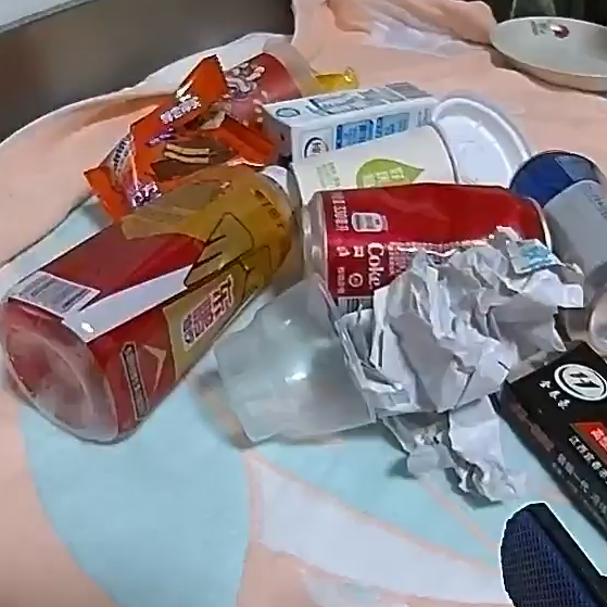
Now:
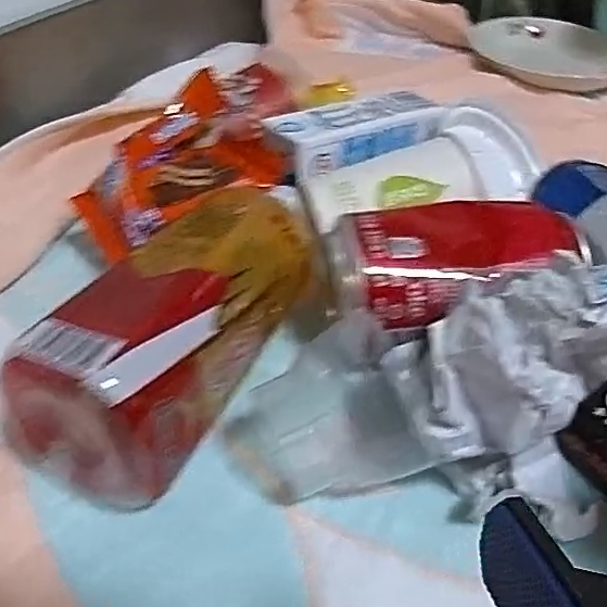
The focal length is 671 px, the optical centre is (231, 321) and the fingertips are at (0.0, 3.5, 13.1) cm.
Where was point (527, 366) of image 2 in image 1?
[455, 330]
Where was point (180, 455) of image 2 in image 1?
[151, 397]
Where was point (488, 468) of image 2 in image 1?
[428, 427]
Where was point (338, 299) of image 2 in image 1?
[305, 267]
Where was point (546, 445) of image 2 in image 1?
[485, 410]
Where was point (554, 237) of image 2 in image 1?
[511, 218]
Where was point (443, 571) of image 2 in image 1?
[377, 519]
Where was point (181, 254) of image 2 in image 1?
[165, 220]
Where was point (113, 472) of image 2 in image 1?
[89, 407]
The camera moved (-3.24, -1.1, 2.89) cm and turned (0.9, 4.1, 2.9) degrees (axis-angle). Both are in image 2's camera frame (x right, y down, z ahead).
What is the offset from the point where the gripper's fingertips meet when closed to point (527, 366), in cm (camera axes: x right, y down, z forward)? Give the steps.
Match in image 1: (455, 330)
Lens distortion: too large to triangulate
Depth ≈ 19.9 cm
Right of the camera ≈ 9.5 cm
Down from the camera ≈ 1.5 cm
Offset = (right, down, depth) - fingertips = (9.5, 1.5, 19.9) - (0.0, 3.5, 13.1) = (9.5, -2.0, 6.8) cm
Would closing now pinch that exact spot? no
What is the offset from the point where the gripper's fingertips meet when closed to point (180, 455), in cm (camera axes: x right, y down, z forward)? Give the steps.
Match in image 1: (151, 397)
Lens distortion: small
Without the rotation = (151, 397) rotated by (-0.9, -4.1, -2.9) degrees = (106, 414)
Shift in x = 106 - 180 = -74 px
Pixels from centre = 106 - 231 = -125 px
Depth = (focal length × move right - pixels from centre × move ahead) / shift = (671 × (-3.24) - (-125) × 2.89) / (-74) = (-2174.04 - (-361.25)) / (-74) = -1812.79 / (-74) = 24.5 cm
Right of the camera = (x - centre x) × depth / focal length = (180 - 231) × 24.5 / 671 = -1.9 cm
Down from the camera = (y - centre y) × depth / focal length = (455 - 321) × 24.5 / 671 = 4.9 cm
Offset = (right, down, depth) - fingertips = (-1.9, 4.9, 24.5) - (0.0, 3.5, 13.1) = (-1.9, 1.4, 11.4) cm
Would closing now pinch that exact spot? no
